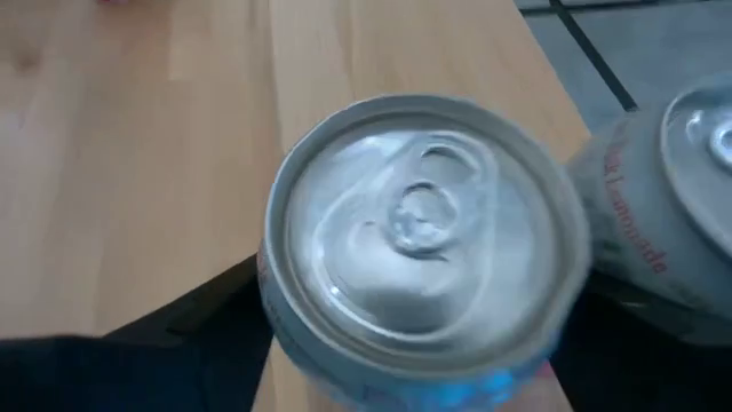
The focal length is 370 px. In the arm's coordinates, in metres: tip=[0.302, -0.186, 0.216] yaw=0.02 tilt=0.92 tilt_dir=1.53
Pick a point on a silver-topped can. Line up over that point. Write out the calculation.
Silver-topped can: pixel (424, 229)
Where the gripper would land: (402, 271)
Gap right in the picture: about -0.001 m
Gap up in the picture: about -0.005 m, after correcting for the viewing angle (in raw pixels, the point is above the landing spot)
Picture right, in the arm's axes = (cos(yaw), sin(yaw)) = (cos(0.02), sin(0.02)) = (1.000, 0.020)
Picture up, in the arm's axes = (-sin(yaw), cos(yaw)) = (-0.020, 1.000)
Move = gap right * picture right + gap up * picture up = -0.001 * (1.000, 0.020) + (-0.005) * (-0.020, 1.000) = (-0.001, -0.005) m
Target = tip + move = (0.302, -0.186) + (-0.001, -0.005) = (0.301, -0.191) m
Length of the move = sqrt((-0.001)^2 + (-0.005)^2) = 0.005 m
Lined up before moving (within 0.02 m)? 0.005 < 0.02, so yes
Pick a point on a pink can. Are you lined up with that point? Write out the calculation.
Pink can: pixel (674, 172)
Where the gripper would land: (402, 271)
Gap right in the picture: about 0.056 m
Gap up in the picture: about 0.009 m
Picture right, in the arm's axes = (cos(yaw), sin(yaw)) = (cos(0.02), sin(0.02)) = (1.000, 0.020)
Picture up, in the arm's axes = (-sin(yaw), cos(yaw)) = (-0.020, 1.000)
Move = gap right * picture right + gap up * picture up = 0.056 * (1.000, 0.020) + 0.009 * (-0.020, 1.000) = (0.056, 0.010) m
Target = tip + move = (0.302, -0.186) + (0.056, 0.010) = (0.358, -0.176) m
Length of the move = sqrt(0.056^2 + 0.010^2) = 0.057 m
Lined up (within 0.02 m)? 0.057 >= 0.02, so no
